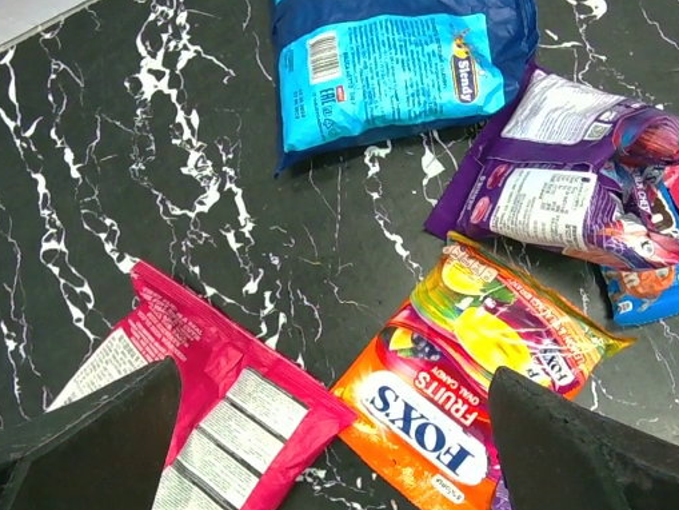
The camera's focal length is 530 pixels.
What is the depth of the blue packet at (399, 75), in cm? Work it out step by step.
True size ~ 16.6 cm
Opposite edges: (278, 79), (526, 71)
Size in pixels = sqrt((526 - 278)**2 + (79 - 71)**2) = 248 px
Depth = focal length * true size / size in pixels = 530 * 16.6 / 248 = 35.5 cm
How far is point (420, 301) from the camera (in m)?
0.35
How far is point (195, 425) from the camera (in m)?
0.36
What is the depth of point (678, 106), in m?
0.35
